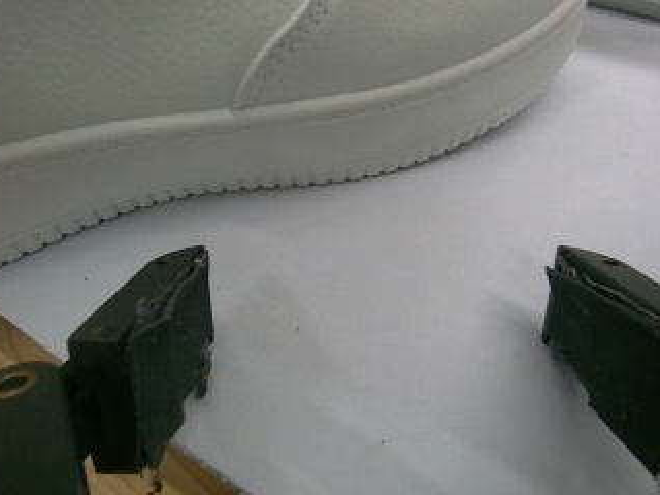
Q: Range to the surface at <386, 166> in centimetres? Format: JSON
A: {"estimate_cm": 13.2}
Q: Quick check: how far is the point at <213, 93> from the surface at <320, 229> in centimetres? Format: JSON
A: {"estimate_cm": 4.4}
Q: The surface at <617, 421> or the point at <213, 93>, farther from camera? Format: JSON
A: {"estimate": "point at <213, 93>"}
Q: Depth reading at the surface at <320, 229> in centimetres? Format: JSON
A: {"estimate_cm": 12.3}
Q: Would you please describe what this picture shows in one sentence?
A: A white shoe with a ridged sole rests on a white surface, with two worn, dark gripper jaws in front of it and a bit of wood showing at the lower left.
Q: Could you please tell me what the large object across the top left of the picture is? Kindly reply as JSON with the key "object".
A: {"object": "shoe"}
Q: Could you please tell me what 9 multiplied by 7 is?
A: 63
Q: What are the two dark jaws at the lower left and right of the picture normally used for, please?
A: Gripping and picking up objects
